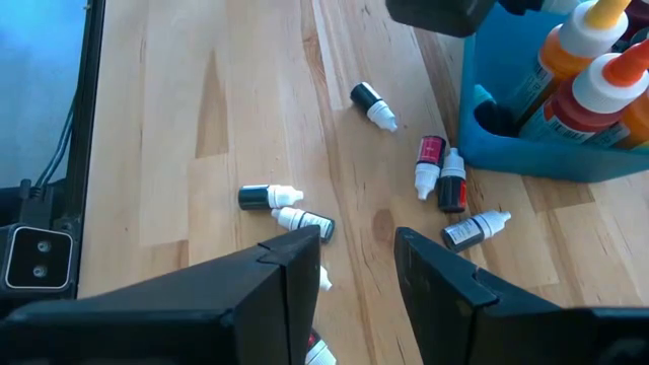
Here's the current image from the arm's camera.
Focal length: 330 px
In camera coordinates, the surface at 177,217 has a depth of 10.7 inches.
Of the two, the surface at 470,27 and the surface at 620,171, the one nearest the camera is the surface at 470,27.
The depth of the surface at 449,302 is 2.7 inches.
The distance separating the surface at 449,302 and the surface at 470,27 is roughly 5.8 inches.
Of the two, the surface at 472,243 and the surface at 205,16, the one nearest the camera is the surface at 472,243.
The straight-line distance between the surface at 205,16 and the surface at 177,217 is 8.4 inches.
